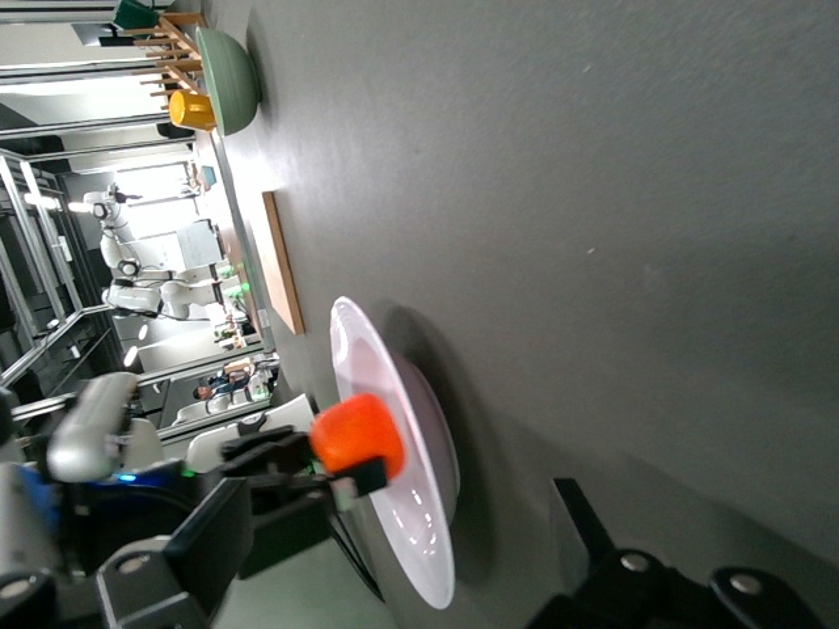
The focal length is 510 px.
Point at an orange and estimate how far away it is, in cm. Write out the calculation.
Position in the image: (357, 437)
Edges: (322, 461), (396, 425)
Span in pixels = √((396 − 322)² + (461 − 425)²) = 82 px
Real span ≈ 5.7 cm
Distance = focal length × real span / span in pixels = 510 × 5.7 / 82 = 35.5 cm
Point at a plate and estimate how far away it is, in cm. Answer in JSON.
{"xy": [426, 551], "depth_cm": 34.6}
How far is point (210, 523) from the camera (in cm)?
12.4
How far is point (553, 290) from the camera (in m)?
0.183
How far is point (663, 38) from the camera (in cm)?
11.8
